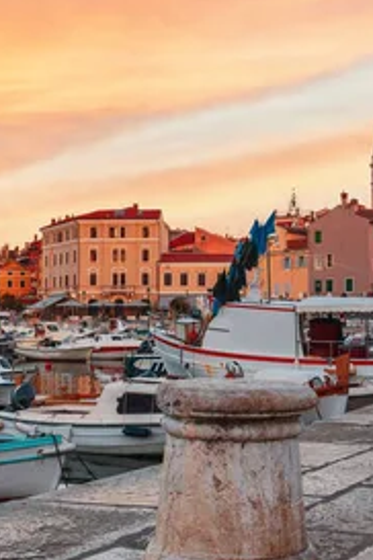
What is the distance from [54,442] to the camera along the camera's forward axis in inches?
543

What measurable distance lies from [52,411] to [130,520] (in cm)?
1329

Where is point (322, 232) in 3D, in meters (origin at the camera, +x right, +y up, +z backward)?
(10.91, 3.75, -78.22)

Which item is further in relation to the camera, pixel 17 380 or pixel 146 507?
pixel 17 380

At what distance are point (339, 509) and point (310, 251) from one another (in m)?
74.1

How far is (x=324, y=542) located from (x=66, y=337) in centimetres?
5425

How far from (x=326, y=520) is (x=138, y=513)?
1.20 meters

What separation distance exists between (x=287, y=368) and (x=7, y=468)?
1159cm

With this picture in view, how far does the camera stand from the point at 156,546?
14.2ft

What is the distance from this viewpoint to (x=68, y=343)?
55.1 metres

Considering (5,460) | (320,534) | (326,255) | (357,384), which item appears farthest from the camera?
(326,255)

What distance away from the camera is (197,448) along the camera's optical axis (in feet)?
13.6

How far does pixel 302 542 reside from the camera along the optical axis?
430 centimetres

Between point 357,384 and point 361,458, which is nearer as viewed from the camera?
point 361,458

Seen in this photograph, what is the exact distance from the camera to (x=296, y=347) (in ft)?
80.4

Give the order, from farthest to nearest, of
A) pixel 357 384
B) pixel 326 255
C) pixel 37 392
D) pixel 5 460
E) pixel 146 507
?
pixel 326 255 → pixel 37 392 → pixel 357 384 → pixel 5 460 → pixel 146 507

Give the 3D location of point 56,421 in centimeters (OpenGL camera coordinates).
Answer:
(-231, -252, -1753)

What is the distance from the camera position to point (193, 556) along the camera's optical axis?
13.6 feet

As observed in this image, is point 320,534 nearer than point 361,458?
Yes

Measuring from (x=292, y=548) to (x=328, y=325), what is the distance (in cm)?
2485

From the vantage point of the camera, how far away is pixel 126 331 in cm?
6328

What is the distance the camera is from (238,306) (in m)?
25.1

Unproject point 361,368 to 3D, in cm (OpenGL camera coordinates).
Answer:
(514, -259, -2874)
